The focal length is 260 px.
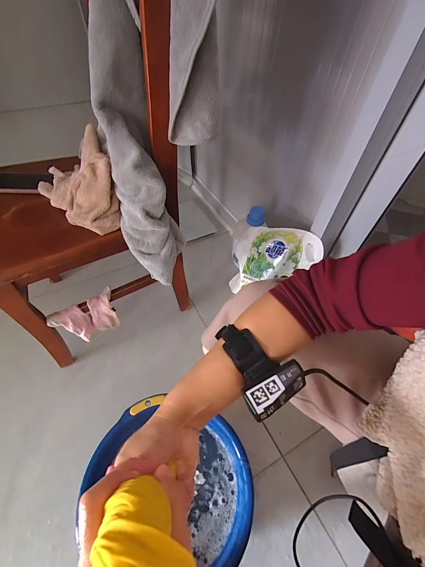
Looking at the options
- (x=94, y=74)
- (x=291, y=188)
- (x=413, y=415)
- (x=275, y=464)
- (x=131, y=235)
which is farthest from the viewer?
(x=291, y=188)

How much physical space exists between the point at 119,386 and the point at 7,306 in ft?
1.192

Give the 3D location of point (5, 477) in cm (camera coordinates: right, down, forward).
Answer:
(-47.7, 44.9, 59.4)

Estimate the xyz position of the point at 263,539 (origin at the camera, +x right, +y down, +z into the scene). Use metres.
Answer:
(0.111, 0.564, 0.566)

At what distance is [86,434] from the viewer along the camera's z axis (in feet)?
2.194

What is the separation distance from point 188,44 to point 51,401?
84.9 cm

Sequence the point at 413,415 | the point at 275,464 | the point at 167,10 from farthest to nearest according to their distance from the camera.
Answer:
the point at 275,464, the point at 167,10, the point at 413,415

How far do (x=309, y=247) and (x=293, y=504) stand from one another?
644mm

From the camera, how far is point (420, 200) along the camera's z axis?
56.35 inches

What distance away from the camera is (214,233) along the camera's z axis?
1.186m

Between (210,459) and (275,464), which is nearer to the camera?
(210,459)

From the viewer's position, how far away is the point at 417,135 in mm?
578

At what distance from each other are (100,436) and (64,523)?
0.169 meters

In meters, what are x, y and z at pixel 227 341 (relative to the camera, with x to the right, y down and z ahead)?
(0.017, 0.068, 0.301)

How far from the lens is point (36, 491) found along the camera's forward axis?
0.588 metres

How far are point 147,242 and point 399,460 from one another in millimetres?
477

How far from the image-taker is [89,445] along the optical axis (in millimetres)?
653

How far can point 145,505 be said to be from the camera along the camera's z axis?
16.3 centimetres

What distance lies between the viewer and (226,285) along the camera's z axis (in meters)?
0.992

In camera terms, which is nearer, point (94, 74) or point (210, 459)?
point (94, 74)

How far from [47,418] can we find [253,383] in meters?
0.683

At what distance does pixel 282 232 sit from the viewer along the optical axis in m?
0.781

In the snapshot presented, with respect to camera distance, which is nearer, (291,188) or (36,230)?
(36,230)
